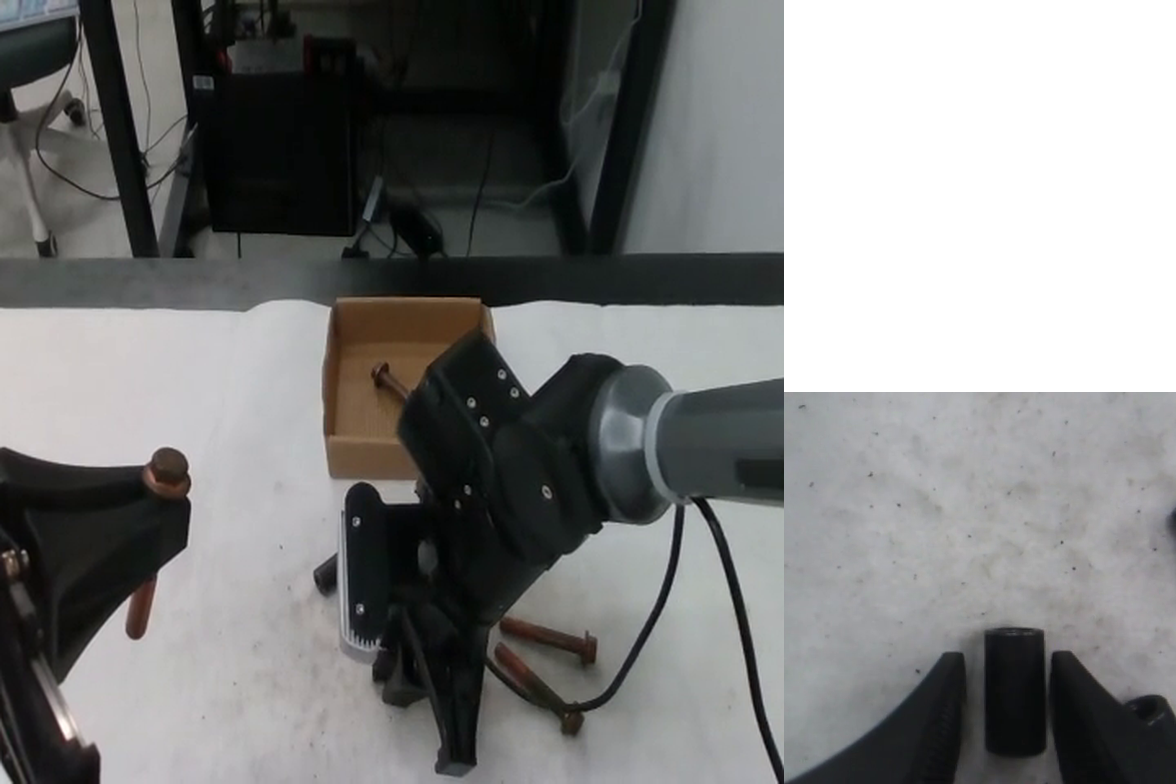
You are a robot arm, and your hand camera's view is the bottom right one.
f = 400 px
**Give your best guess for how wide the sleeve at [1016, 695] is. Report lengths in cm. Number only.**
1.7

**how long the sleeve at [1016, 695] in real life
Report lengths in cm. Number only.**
3.4

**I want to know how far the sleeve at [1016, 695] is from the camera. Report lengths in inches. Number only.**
4.3

